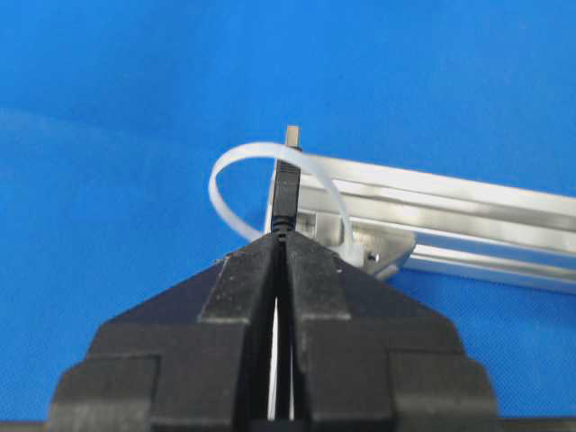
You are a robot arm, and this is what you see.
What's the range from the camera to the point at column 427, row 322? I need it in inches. I'd say 3.5 in.
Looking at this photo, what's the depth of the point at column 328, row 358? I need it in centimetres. Close to 8.2 cm.
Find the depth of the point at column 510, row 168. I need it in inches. It's 10.4 in away.
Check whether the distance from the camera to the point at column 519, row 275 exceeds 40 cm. no
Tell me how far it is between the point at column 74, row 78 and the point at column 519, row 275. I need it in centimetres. The distance is about 21.5 cm.
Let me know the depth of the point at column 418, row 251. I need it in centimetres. About 22.2 cm.
